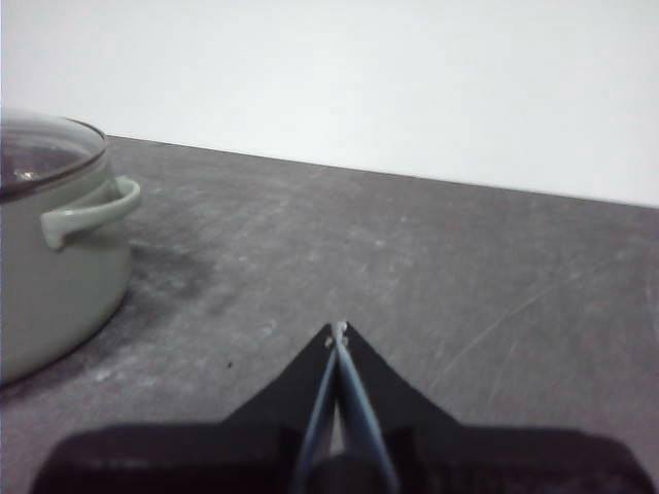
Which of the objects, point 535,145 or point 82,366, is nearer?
point 82,366

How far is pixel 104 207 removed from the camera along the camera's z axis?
0.944 feet

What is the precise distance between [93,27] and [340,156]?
0.494 m

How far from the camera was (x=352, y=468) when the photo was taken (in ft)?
0.324

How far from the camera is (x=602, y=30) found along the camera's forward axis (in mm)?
625

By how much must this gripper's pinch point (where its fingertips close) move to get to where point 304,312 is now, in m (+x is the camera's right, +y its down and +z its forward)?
(-0.030, 0.034, 0.279)

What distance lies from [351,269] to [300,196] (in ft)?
0.717

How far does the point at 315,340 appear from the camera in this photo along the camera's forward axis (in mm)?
115

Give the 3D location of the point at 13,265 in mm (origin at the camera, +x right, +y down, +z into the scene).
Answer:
(-189, 11, 272)

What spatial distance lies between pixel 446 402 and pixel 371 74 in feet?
1.836

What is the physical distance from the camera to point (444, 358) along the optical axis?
36.4 cm

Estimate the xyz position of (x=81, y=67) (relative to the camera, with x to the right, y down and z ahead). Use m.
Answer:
(-0.473, -0.330, 0.862)

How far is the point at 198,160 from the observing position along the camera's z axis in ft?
2.622

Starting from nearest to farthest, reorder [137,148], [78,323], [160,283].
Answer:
[78,323] → [160,283] → [137,148]

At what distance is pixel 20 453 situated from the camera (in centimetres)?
26.8

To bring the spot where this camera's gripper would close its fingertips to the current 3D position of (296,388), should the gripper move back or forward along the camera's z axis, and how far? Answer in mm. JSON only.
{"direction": "back", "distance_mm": 43}

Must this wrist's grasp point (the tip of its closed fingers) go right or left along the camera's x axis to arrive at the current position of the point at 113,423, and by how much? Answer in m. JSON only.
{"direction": "left", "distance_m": 0.140}

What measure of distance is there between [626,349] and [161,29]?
2.667ft

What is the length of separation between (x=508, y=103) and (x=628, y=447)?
1.745 feet

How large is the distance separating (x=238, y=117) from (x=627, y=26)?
0.602 metres

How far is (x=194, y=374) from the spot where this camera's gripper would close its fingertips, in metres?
0.237

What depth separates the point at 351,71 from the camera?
74.0 centimetres

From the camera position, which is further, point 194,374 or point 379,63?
point 379,63

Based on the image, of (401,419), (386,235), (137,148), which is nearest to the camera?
(401,419)

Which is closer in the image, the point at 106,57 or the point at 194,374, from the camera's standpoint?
the point at 194,374

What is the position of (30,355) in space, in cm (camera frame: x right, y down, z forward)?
(-19.6, 7.0, 29.6)

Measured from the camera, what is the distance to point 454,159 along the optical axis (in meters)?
0.753
